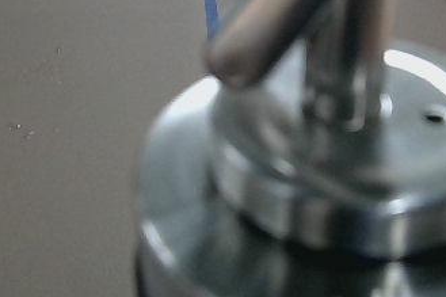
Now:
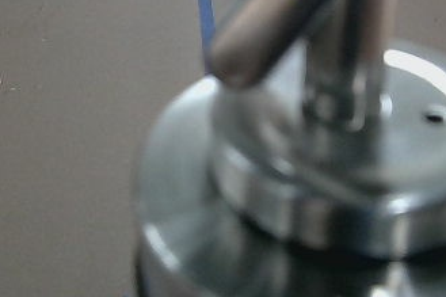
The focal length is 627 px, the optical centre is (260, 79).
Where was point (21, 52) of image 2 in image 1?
[37, 95]
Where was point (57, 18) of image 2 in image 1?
[72, 59]
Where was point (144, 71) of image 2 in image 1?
[157, 111]
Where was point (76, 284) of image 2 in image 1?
out of view
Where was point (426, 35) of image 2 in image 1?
hidden
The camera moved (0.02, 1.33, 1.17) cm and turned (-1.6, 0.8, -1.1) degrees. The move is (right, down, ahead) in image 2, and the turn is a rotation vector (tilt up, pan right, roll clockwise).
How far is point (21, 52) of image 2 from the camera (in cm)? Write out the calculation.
Same point in image 1: (37, 95)
Lens distortion: small
Without the rotation = (37, 95) rotated by (1.6, -0.8, 1.1) degrees = (27, 73)
Parallax in y = 73 − 52 = 21 px
Pixels from centre = 73 − 79 = -6 px
Depth = (focal length × move down − pixels from centre × move ahead) / parallax = (627 × 1.33 − (-6) × 1.17) / 21 = (833.91 − (-7.02)) / 21 = 840.93 / 21 = 40.0 cm
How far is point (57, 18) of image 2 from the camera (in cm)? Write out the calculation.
Same point in image 1: (72, 59)
Lens distortion: small
Without the rotation = (72, 59) rotated by (1.6, -0.8, 1.1) degrees = (63, 38)
Parallax in y = 38 − 18 = 20 px
Pixels from centre = 38 − 79 = -41 px
Depth = (focal length × move down − pixels from centre × move ahead) / parallax = (627 × 1.33 − (-41) × 1.17) / 20 = (833.91 − (-47.97)) / 20 = 881.88 / 20 = 44.1 cm
